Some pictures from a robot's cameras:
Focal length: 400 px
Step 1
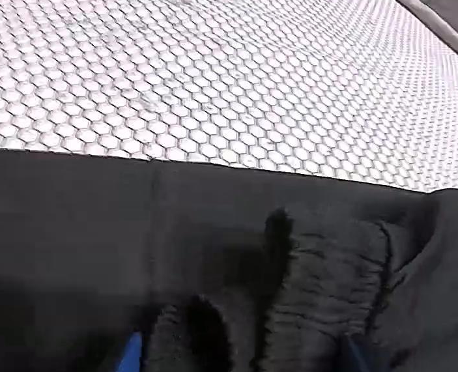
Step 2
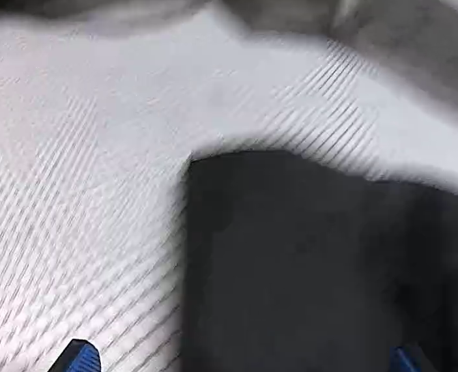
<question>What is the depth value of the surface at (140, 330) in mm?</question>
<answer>~160 mm</answer>
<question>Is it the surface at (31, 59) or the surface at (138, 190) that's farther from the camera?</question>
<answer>the surface at (31, 59)</answer>
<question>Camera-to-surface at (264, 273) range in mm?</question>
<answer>~186 mm</answer>
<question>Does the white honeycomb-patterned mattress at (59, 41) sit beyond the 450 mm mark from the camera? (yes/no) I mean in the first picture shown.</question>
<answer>no</answer>
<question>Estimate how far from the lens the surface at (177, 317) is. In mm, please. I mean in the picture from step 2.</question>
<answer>~170 mm</answer>
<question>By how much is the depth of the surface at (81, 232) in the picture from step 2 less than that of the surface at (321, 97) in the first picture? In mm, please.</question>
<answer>95 mm</answer>
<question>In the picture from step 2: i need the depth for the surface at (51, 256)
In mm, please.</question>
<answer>~176 mm</answer>
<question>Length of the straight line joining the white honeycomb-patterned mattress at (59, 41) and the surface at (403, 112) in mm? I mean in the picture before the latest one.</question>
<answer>~286 mm</answer>
